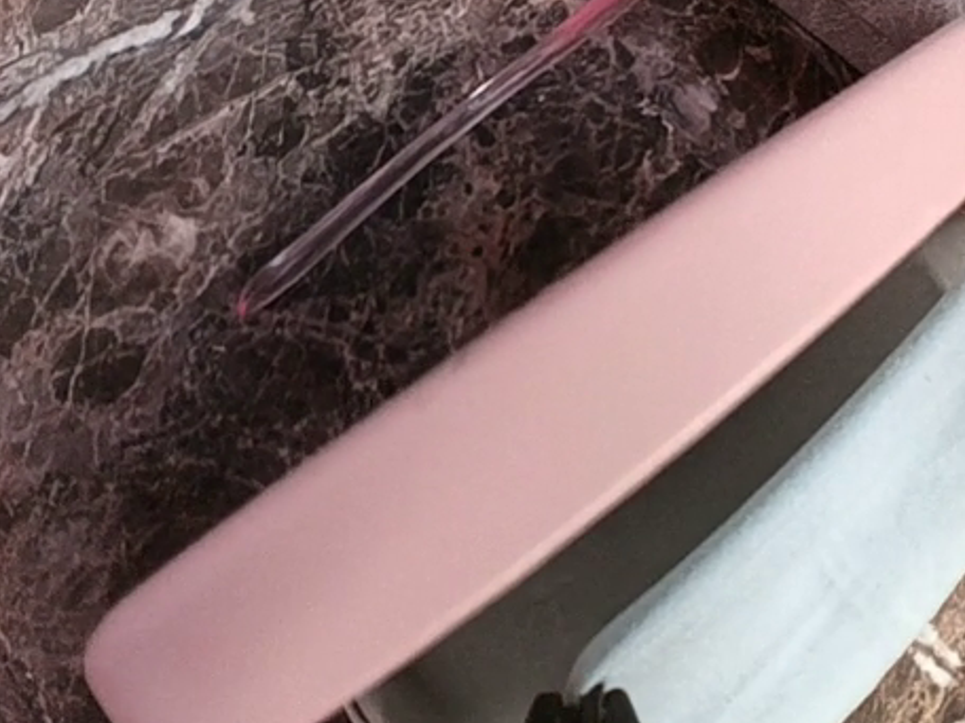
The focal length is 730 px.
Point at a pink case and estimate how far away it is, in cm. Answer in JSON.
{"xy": [403, 527], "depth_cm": 4.5}
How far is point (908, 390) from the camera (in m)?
0.12
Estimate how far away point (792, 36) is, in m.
0.16
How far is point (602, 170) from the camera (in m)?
0.14
